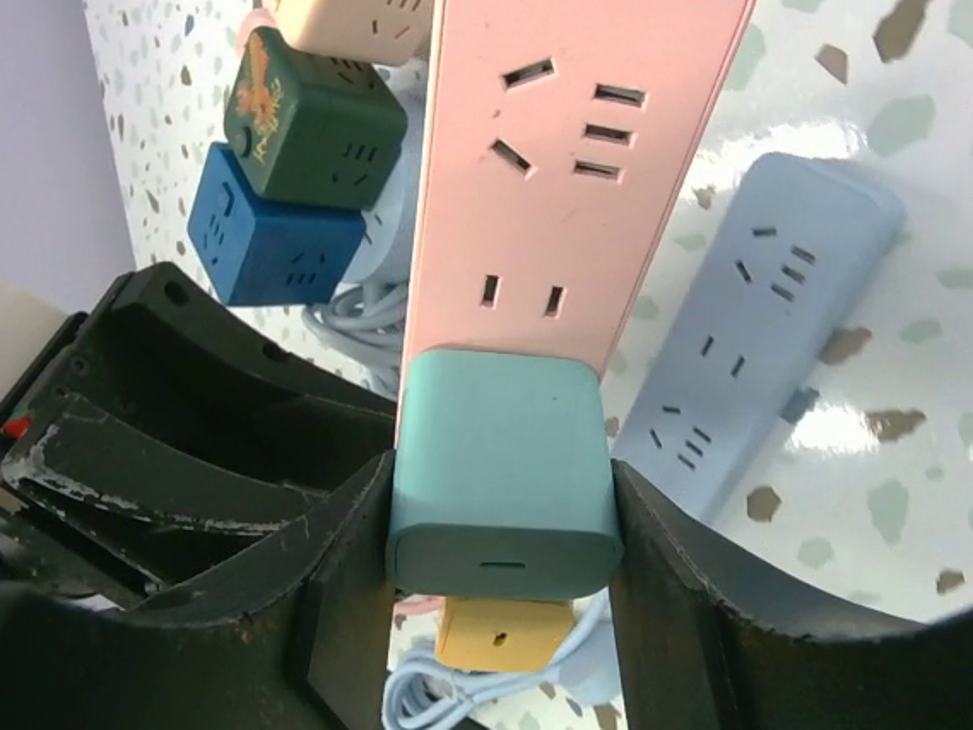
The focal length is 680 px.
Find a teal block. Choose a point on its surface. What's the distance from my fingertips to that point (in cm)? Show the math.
Where the fingertips would meet: pixel (504, 476), depth ≈ 14.9 cm
Teal block: pixel (503, 496), depth ≈ 11.8 cm
Ahead = object depth - fingertip depth = 11.8 - 14.9 = -3.1 cm
Right of the fingertips ≈ 0.0 cm
Down from the fingertips ≈ 0.0 cm
Distance = √(ahead² + right² + down²) = √((-3.1)² + 0.0² + 0.0²) = 3.1 cm
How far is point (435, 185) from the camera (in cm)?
11.6
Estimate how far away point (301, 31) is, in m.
0.25
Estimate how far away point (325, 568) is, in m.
0.09
